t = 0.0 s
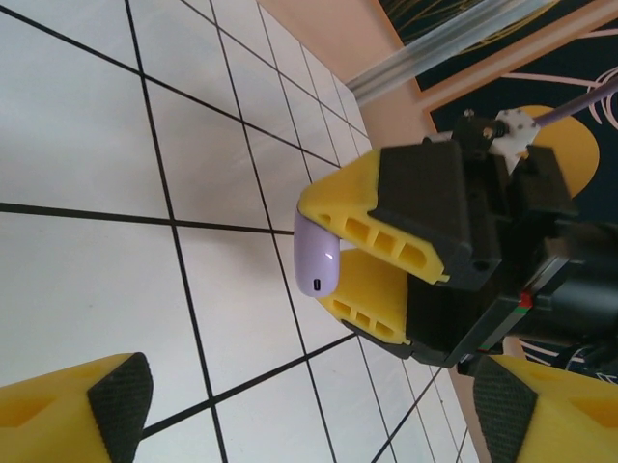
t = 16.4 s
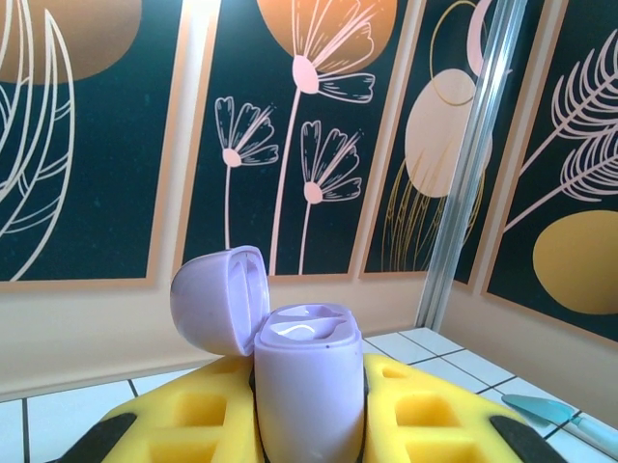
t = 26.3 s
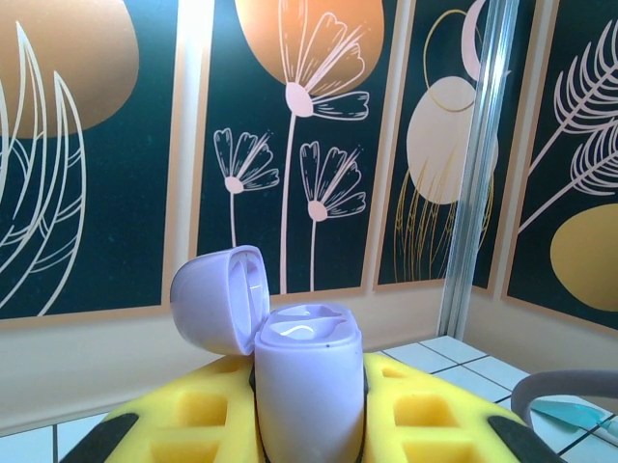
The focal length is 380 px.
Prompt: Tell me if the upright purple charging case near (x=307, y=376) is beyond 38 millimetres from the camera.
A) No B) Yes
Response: B)

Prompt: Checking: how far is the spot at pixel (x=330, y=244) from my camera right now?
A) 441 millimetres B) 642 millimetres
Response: B)

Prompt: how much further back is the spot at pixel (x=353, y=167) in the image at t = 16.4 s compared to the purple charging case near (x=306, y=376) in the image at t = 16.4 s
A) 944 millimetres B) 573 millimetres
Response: B)

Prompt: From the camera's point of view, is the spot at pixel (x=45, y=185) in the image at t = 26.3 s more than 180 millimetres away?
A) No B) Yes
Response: B)

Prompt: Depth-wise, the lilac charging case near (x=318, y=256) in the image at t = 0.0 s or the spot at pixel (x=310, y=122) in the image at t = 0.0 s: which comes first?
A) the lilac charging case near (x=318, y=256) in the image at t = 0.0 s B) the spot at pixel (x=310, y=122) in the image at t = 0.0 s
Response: A)

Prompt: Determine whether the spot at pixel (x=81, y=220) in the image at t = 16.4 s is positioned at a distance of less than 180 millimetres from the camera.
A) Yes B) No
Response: B)

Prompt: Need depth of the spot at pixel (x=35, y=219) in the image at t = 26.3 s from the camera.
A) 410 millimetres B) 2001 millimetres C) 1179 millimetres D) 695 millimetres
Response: A)

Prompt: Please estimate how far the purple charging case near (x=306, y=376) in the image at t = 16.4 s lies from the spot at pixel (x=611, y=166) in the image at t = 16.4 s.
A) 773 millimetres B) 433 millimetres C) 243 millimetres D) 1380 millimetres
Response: A)

